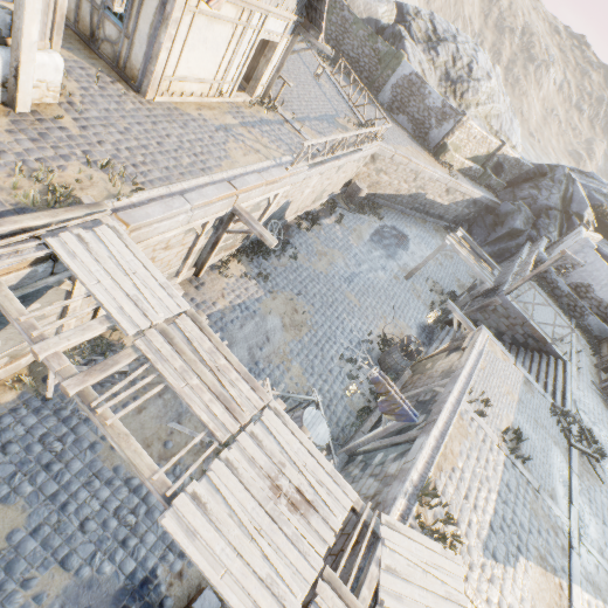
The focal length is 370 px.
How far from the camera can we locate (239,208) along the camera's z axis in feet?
32.9

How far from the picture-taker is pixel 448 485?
779cm

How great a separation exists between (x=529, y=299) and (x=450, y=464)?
14.0 meters

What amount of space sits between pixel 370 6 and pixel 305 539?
34.0 meters

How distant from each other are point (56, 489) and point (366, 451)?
6.97 metres

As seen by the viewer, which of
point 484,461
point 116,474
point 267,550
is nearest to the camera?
point 267,550

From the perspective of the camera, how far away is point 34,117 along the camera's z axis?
7.46m

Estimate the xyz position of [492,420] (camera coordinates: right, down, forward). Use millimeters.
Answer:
(5228, 3210, 10298)

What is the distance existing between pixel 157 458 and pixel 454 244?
15.7 meters

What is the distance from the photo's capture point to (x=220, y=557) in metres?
4.54

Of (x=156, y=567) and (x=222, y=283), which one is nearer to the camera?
(x=156, y=567)

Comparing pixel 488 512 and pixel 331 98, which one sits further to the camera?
pixel 331 98

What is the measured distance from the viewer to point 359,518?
6136 millimetres

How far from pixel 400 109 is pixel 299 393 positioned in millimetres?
23621

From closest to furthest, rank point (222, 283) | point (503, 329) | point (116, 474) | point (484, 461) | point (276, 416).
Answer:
point (276, 416), point (116, 474), point (484, 461), point (222, 283), point (503, 329)

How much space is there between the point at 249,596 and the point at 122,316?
4.10 m

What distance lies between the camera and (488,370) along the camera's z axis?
11.9m

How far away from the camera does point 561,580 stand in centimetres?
800

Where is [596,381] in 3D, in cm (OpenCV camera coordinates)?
(1357, 359, 1717)

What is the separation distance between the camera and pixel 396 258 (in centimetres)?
2092

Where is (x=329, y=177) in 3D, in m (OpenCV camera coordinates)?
(1.15, -5.72, 16.77)

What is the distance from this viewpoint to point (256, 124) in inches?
515

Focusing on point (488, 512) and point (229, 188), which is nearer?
point (488, 512)
